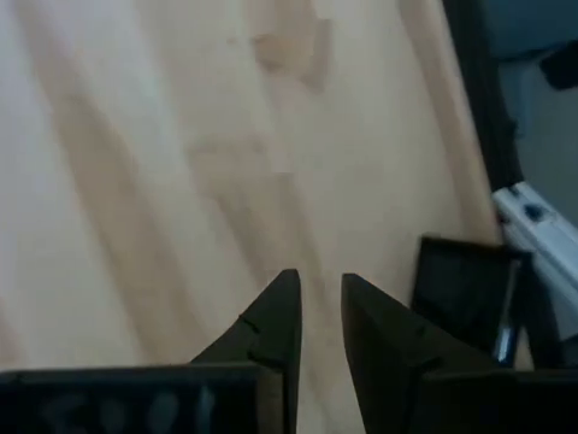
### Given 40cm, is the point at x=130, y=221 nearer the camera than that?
Yes.

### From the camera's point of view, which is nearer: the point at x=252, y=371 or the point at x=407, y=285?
point at x=252, y=371

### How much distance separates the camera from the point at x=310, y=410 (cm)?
19.2

